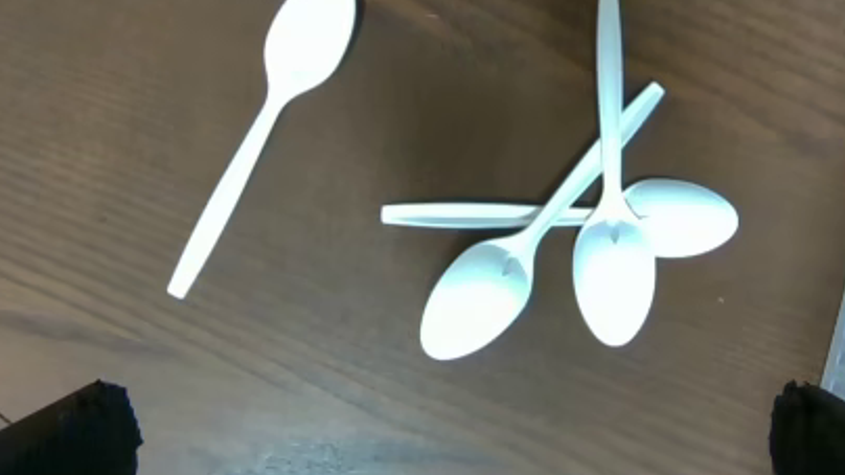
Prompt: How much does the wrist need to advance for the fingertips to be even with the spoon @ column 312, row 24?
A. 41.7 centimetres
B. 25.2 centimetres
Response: B

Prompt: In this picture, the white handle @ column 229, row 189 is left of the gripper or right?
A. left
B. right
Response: A

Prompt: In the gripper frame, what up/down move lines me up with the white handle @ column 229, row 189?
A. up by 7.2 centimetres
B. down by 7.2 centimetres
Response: B

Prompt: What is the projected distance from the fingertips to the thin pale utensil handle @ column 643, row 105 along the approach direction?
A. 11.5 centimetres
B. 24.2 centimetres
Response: B

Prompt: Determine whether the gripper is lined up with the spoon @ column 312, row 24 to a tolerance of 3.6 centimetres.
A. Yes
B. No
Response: B

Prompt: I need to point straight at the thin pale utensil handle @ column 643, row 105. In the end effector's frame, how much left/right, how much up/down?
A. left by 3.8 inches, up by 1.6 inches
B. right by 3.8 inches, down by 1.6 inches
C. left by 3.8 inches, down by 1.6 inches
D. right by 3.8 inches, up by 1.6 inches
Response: B

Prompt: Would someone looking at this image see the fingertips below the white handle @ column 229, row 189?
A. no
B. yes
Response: B

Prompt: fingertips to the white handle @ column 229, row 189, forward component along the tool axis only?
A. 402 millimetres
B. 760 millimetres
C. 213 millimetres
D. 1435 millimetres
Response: C

